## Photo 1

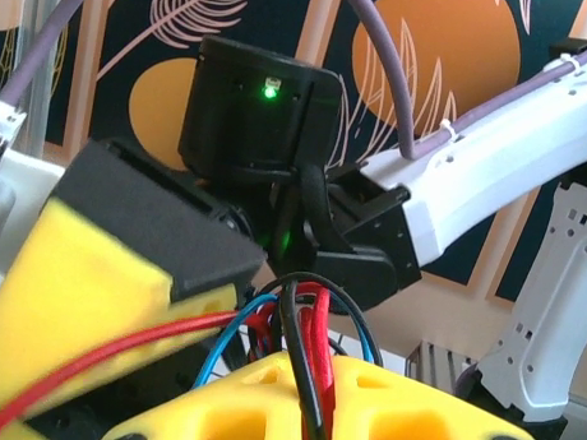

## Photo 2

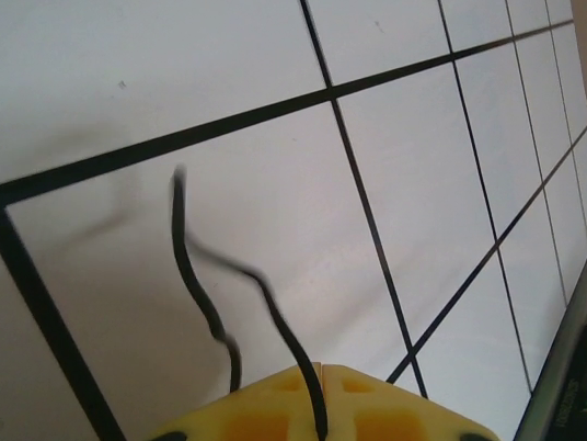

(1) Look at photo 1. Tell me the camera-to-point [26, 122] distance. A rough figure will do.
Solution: 33 inches
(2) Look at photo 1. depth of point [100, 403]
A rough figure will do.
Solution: 7 inches
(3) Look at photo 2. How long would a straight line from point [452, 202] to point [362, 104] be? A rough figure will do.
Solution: 3 inches
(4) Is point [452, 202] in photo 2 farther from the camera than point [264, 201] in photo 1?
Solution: no
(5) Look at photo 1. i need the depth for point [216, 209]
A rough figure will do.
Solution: 6 inches
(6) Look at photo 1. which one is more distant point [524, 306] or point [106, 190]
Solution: point [524, 306]
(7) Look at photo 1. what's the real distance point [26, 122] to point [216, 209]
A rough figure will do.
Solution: 32 inches
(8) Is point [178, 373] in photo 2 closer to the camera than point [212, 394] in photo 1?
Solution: no
